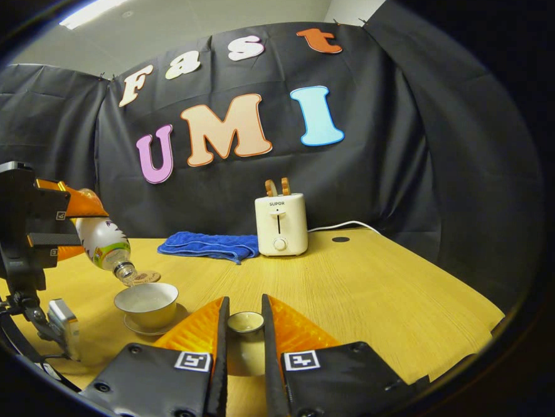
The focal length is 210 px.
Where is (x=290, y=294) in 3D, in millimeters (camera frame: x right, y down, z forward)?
(25, 162, 310)

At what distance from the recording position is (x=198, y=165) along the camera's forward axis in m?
0.851

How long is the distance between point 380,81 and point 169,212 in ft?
3.995

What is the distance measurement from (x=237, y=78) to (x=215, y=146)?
43.8cm

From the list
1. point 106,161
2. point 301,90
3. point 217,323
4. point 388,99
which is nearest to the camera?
point 217,323

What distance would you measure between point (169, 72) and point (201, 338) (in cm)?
149.1

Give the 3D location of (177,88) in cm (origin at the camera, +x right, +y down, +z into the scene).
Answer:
(-54.0, -79.3, 85.5)

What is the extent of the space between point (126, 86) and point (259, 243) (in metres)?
1.646

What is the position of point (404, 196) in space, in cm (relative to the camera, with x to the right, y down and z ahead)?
(47.7, -5.0, 64.4)

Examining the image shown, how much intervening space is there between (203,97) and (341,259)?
3.274ft

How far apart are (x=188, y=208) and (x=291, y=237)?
0.610m

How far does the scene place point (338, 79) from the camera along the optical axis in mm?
687

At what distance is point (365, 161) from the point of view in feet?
2.180

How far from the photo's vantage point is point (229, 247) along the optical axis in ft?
1.786

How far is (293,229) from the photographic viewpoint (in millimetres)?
495

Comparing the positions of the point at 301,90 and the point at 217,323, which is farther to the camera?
the point at 301,90

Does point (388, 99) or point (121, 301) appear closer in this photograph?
point (121, 301)

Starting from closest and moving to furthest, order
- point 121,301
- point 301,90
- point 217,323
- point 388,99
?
point 217,323, point 121,301, point 388,99, point 301,90

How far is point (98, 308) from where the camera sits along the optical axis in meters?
0.209

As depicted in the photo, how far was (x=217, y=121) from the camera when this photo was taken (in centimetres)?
81.6

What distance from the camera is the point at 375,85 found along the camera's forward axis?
0.604 metres

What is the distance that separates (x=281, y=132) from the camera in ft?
2.574

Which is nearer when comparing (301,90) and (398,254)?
(398,254)
